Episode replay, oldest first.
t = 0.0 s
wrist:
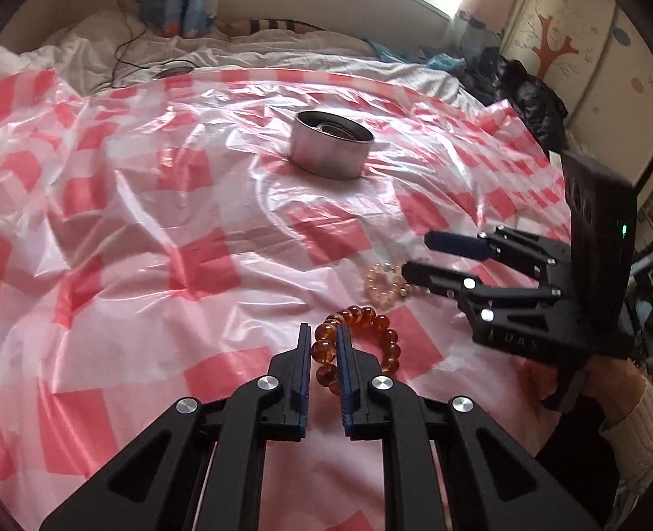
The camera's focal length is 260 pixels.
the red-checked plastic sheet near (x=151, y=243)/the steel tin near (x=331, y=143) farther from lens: the steel tin
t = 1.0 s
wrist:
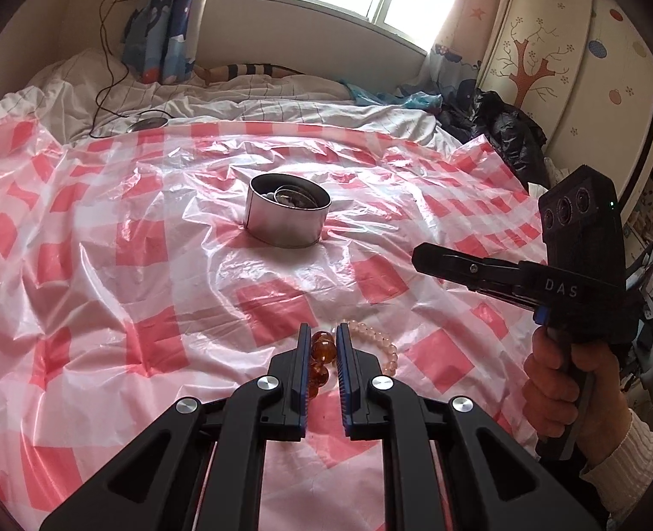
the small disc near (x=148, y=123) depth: 43.1 cm
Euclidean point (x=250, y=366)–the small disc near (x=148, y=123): 58.0 cm
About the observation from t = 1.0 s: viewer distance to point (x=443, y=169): 69.1 cm
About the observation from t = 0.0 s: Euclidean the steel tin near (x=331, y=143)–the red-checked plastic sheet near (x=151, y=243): 19.5 cm
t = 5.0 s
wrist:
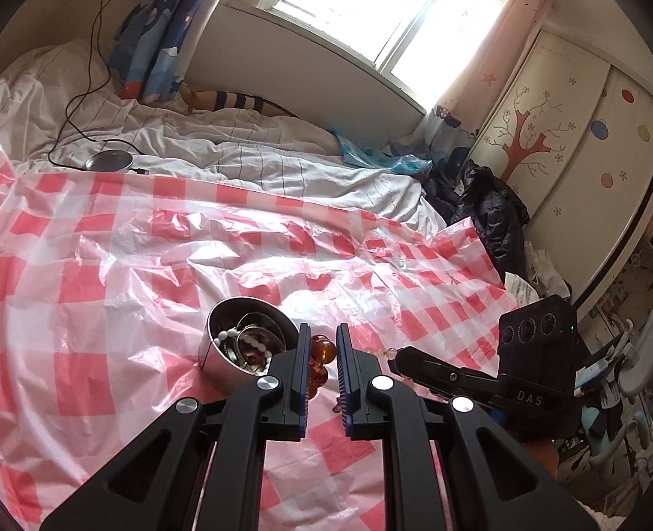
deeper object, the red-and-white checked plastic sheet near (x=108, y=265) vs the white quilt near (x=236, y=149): the white quilt
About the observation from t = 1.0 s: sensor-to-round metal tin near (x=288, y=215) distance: 26.6 cm
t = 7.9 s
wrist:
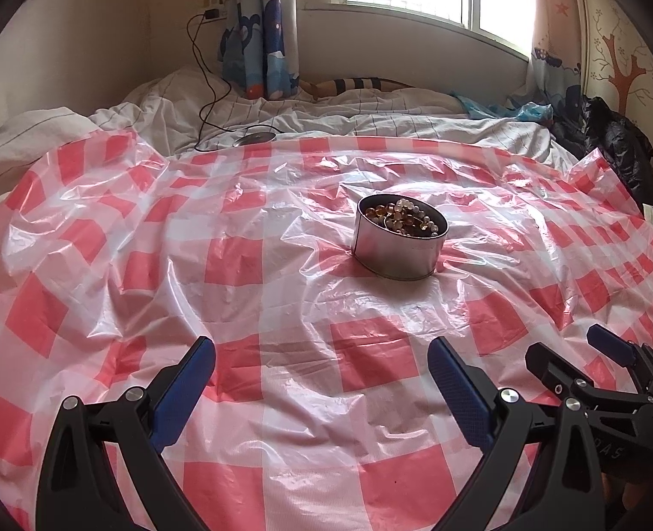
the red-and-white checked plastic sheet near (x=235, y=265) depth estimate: 24.5 cm
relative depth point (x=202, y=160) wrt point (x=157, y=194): 12.1 cm
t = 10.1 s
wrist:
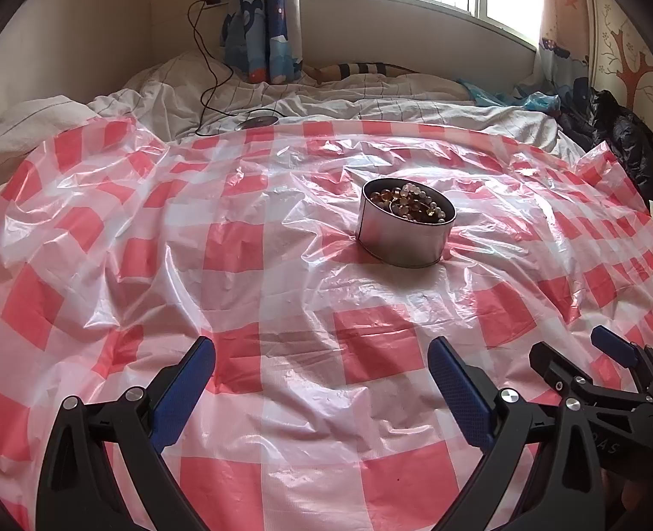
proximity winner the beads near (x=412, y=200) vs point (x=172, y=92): the beads near (x=412, y=200)
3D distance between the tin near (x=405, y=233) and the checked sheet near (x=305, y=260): 9.1 cm
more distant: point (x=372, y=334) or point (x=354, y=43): point (x=354, y=43)
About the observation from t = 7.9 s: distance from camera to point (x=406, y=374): 17.3 cm
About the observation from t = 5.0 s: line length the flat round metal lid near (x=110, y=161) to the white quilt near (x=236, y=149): 32.3 cm
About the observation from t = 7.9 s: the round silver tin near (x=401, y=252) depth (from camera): 23.8 cm
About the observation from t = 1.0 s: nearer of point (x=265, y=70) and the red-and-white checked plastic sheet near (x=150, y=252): the red-and-white checked plastic sheet near (x=150, y=252)
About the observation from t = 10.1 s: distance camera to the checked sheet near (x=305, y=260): 22.8 cm
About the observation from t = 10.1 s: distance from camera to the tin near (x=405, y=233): 22.4 cm
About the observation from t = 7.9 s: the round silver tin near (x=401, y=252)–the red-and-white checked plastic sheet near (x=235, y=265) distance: 15.7 cm
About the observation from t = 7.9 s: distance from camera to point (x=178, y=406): 7.1 cm
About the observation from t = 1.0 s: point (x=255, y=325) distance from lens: 20.4 cm
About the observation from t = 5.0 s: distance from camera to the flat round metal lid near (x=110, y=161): 33.8 cm
